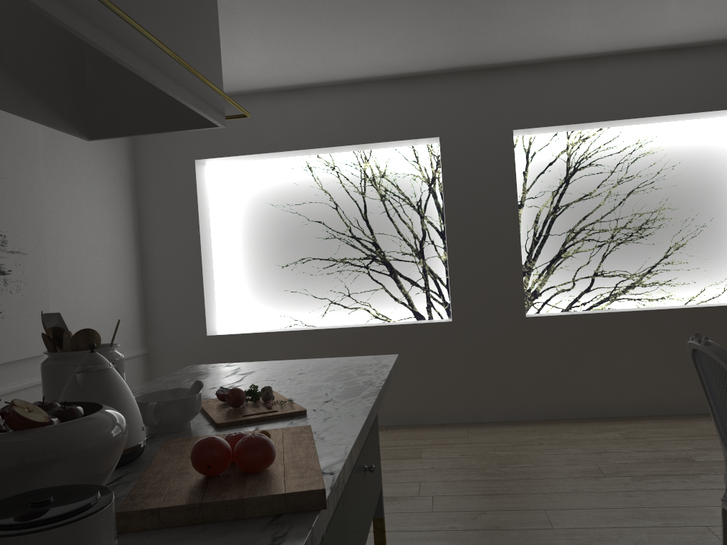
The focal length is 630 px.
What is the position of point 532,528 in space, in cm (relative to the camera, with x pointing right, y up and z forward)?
(67, -102, 250)

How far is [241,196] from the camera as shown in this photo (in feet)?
16.0

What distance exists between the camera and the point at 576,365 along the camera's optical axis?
4.19 m

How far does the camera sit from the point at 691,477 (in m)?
2.94

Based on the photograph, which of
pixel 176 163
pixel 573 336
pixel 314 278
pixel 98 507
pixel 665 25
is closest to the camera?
pixel 98 507

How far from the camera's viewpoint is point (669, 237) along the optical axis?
449 cm

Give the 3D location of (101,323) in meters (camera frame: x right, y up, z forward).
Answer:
(-1.65, -0.32, 3.97)

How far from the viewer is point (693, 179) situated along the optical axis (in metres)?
4.47

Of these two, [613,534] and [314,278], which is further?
[314,278]

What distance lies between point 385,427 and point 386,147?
1.96 metres

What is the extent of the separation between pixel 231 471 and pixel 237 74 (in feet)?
11.2

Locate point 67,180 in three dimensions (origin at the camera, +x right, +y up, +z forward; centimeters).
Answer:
(-175, 54, 371)

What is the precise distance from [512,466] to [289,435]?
92.5 inches

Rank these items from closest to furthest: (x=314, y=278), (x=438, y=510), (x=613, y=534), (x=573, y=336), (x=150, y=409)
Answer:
(x=150, y=409) < (x=613, y=534) < (x=438, y=510) < (x=573, y=336) < (x=314, y=278)

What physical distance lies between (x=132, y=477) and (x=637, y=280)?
4162 millimetres

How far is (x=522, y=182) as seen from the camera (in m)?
4.62

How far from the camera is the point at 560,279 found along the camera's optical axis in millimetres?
4589

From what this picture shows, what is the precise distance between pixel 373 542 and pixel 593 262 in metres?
2.88

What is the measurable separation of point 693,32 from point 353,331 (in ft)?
9.32

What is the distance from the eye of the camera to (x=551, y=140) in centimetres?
459

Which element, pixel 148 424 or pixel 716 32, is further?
pixel 716 32

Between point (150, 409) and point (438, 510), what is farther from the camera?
point (438, 510)

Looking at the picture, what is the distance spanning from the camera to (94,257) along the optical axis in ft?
12.9
